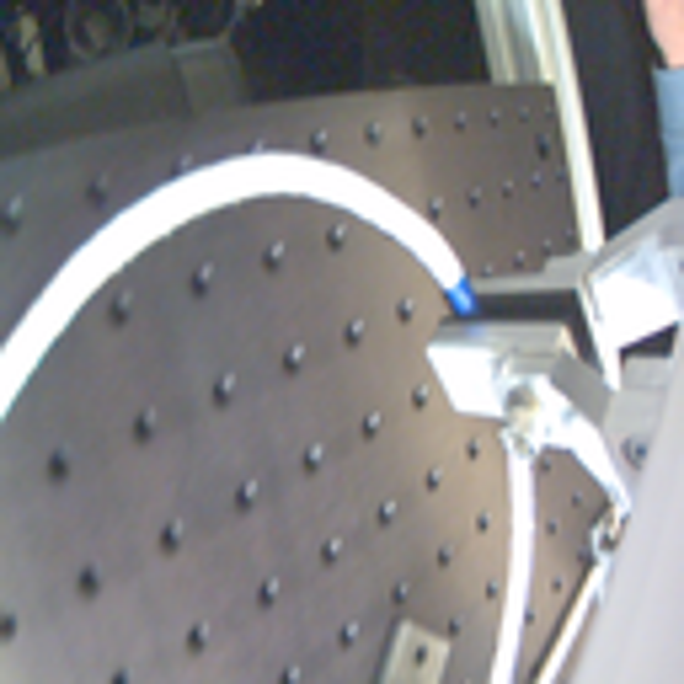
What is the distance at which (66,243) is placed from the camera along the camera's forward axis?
138mm

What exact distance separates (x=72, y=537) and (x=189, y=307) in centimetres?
5.8

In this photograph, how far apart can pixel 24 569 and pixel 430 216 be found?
168 millimetres

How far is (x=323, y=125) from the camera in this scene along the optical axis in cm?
18.8

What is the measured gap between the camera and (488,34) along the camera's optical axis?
30.7 centimetres

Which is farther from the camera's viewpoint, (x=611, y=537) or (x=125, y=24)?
(x=125, y=24)

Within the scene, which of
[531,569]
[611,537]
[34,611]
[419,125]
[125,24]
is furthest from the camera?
[125,24]

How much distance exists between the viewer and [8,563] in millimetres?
126

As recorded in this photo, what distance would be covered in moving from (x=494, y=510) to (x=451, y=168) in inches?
4.34

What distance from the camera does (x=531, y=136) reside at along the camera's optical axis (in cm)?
26.0

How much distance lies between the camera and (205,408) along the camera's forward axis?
161 millimetres

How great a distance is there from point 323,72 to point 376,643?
0.631 metres

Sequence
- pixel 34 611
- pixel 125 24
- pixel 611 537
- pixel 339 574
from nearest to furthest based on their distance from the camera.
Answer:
pixel 34 611
pixel 339 574
pixel 611 537
pixel 125 24

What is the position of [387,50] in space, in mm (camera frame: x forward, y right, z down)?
(610, 55, -251)

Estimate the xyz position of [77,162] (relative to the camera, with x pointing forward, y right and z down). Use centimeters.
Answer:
(14.0, -7.0, -3.7)

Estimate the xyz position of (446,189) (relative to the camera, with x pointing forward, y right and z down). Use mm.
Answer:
(222, 43, -47)

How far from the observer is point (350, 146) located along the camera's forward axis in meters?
0.194

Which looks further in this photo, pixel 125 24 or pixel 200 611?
pixel 125 24

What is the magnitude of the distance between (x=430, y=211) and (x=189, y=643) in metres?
0.149

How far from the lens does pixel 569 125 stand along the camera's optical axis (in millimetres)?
300

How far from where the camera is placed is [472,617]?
0.227 metres

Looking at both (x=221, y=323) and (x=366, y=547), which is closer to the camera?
(x=221, y=323)

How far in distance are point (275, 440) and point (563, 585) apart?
18.2cm
